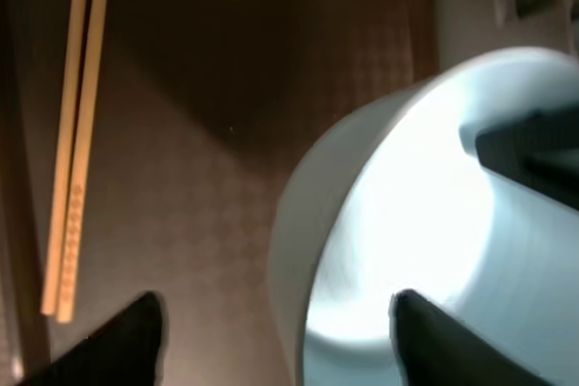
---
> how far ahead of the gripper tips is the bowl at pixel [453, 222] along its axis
About 0.058m.
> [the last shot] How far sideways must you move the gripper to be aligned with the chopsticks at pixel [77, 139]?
0.109m to the left, more or less.
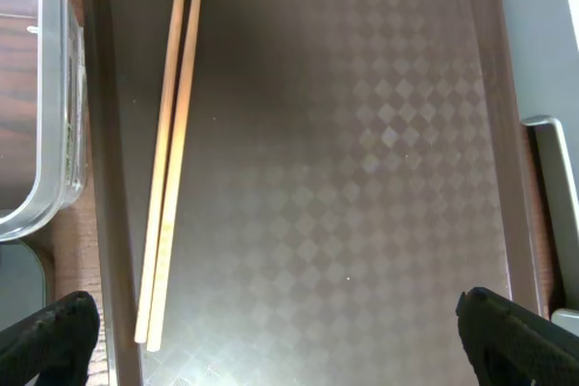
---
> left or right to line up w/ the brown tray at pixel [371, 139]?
Right, as far as I can tell.
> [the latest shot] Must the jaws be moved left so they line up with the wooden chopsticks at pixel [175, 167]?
Yes
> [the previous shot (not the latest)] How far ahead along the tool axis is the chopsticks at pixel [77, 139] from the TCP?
The chopsticks at pixel [77, 139]: 0.123m.
